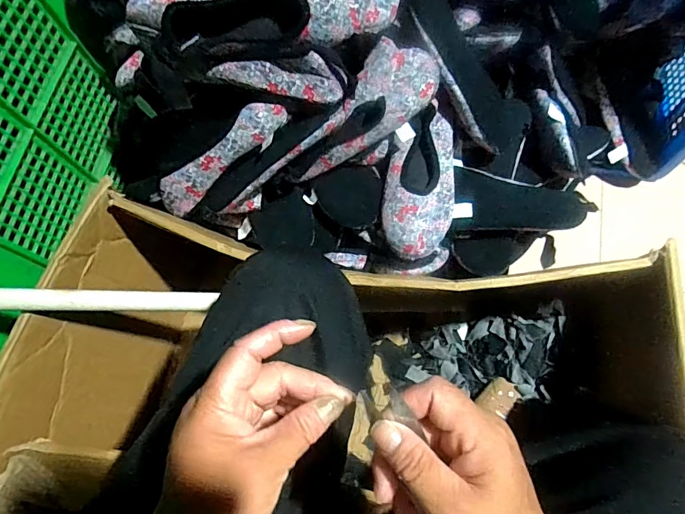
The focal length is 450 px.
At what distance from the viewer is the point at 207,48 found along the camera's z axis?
0.524 meters

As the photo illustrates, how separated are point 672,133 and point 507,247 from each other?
0.458 metres

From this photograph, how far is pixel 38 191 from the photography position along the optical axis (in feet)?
2.223

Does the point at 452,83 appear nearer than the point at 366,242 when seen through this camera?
Yes

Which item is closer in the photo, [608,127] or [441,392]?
[441,392]

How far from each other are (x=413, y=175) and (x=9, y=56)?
0.540 m

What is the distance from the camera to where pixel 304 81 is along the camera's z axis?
540 mm

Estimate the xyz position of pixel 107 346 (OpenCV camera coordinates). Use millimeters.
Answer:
(-327, 126, 666)

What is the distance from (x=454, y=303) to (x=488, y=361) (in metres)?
0.123

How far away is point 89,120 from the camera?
762 mm

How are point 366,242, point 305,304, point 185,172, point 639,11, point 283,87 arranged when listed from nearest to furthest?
point 305,304 < point 283,87 < point 185,172 < point 366,242 < point 639,11

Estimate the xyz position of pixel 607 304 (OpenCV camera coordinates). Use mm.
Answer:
(404, 73, 650)

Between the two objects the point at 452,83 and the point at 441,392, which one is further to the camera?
the point at 452,83

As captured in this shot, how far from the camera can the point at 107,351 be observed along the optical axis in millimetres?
668

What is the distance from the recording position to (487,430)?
237mm

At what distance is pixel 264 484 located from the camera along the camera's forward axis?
0.238 m

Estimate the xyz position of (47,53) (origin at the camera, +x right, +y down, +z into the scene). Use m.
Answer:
(-0.408, -0.284, 0.668)

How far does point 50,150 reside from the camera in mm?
690

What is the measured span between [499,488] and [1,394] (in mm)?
551

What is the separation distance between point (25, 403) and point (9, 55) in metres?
0.434

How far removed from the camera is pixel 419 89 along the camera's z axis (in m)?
0.576

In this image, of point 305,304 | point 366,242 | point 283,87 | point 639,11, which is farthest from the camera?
point 639,11

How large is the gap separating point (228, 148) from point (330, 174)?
0.522 feet
